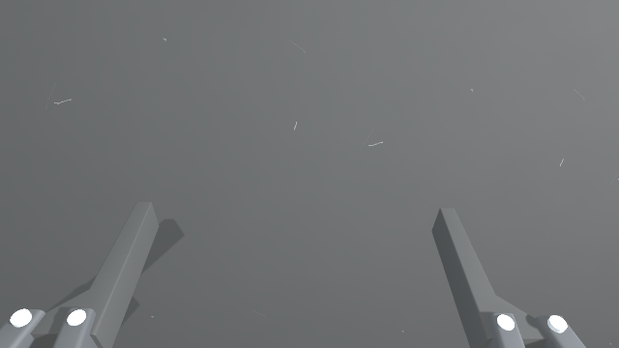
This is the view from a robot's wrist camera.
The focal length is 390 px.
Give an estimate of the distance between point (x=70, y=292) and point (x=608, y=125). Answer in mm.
448
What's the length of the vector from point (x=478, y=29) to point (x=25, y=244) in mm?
365
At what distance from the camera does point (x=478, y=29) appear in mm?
274
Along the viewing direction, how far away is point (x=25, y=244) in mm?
289
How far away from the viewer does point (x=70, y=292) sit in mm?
306
